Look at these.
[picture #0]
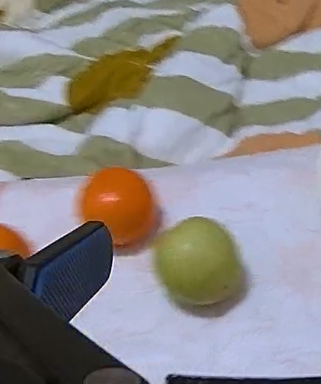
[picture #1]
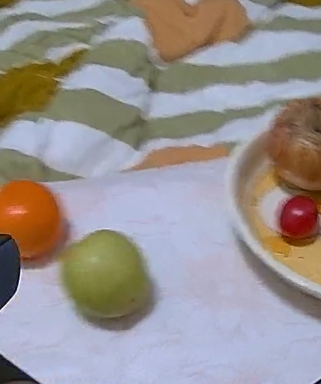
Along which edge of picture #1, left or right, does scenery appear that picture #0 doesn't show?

Right

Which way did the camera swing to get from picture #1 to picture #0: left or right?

Left

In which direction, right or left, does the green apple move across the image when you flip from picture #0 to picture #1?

Left

